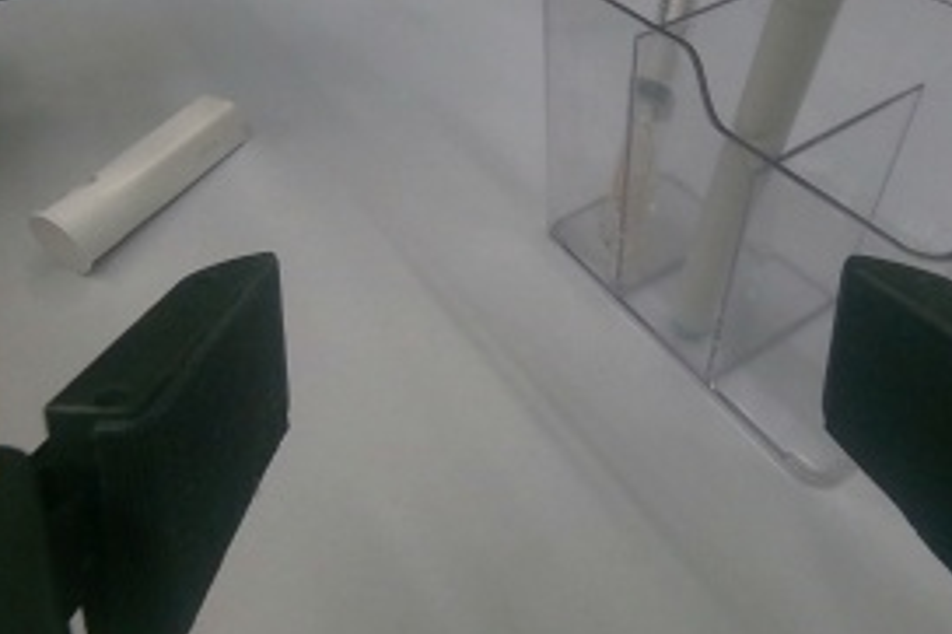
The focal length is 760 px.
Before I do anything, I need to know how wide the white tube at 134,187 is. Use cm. 2.3
